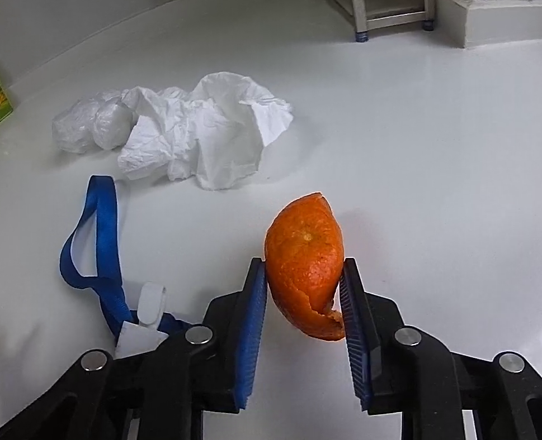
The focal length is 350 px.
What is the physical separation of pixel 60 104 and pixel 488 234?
48.7cm

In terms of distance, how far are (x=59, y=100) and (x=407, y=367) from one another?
50.4 centimetres

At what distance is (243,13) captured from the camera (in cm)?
39.7

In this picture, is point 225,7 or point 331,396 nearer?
point 331,396

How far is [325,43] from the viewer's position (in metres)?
0.287

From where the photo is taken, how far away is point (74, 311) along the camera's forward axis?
17.8 centimetres

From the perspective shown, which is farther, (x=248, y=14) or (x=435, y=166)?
(x=248, y=14)

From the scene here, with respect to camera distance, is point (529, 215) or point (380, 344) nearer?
point (380, 344)

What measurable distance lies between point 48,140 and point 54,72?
8.86 inches

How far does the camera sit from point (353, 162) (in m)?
0.190

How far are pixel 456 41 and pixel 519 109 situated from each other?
0.102 metres

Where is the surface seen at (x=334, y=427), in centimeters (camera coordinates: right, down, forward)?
(2.2, 8.1, 11.4)

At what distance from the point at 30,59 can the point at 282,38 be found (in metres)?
0.444

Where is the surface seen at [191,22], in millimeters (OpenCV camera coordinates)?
(-121, -280, 426)

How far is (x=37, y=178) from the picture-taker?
280 mm

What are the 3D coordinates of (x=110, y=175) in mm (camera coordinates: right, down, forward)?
(-125, -32, 245)

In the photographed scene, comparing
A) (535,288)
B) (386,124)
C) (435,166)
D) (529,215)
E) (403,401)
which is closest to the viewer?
(403,401)

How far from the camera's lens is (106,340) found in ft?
0.529

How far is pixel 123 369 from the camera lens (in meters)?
0.074

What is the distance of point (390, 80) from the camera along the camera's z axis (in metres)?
0.229

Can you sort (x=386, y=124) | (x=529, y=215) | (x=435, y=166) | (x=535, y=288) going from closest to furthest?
(x=535, y=288)
(x=529, y=215)
(x=435, y=166)
(x=386, y=124)

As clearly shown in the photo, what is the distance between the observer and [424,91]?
0.213 metres

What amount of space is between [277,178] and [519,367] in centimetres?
15.9
